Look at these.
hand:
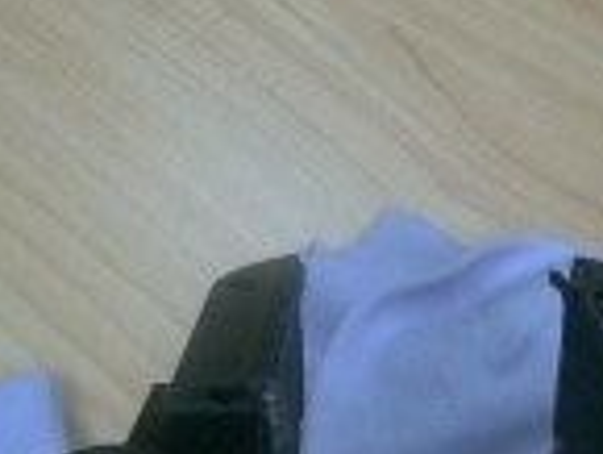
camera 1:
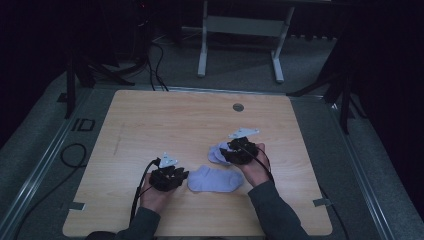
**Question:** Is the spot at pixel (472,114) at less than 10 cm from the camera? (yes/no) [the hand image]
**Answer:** no

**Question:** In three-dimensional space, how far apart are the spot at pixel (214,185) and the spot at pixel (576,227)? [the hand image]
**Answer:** Just about 8.6 cm.

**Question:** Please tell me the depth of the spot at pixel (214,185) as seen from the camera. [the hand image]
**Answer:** Roughly 21.9 cm.

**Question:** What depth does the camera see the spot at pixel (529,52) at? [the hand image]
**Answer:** It's roughly 23.9 cm from the lens.

